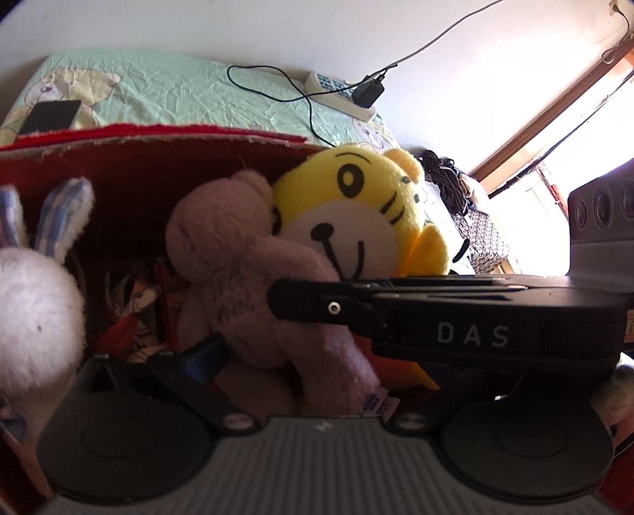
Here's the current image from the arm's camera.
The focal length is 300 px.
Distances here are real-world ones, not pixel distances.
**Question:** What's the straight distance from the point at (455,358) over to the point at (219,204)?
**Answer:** Approximately 13.0 centimeters.

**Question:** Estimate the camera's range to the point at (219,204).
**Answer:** It's about 14.5 centimeters away.

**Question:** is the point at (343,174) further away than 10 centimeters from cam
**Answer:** Yes

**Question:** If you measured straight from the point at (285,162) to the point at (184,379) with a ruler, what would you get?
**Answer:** Just about 15.6 centimeters.

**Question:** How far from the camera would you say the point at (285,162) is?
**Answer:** Close to 19.1 centimeters.

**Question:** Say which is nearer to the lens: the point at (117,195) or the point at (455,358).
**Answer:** The point at (455,358) sits closer.

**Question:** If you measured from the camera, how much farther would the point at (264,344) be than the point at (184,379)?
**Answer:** 6.0 centimeters behind.

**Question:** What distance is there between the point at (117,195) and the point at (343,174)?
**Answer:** Just about 13.2 centimeters.

